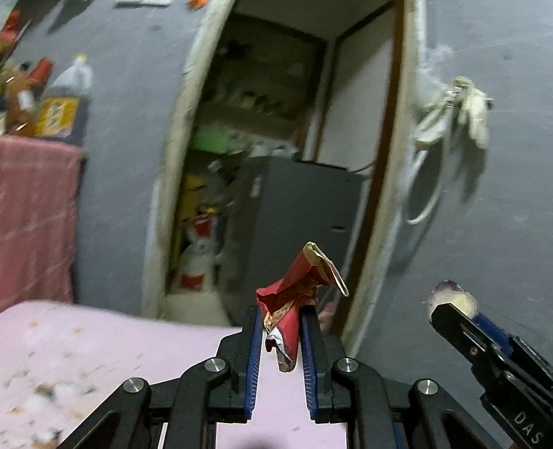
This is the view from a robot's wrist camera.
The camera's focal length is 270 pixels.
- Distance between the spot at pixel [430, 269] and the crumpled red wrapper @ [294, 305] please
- approximately 85.3 centimeters
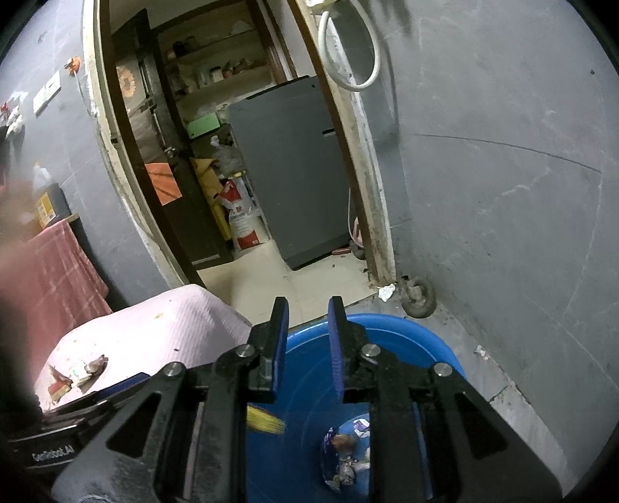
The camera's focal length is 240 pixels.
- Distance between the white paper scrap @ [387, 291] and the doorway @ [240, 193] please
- approximately 113.1 centimeters
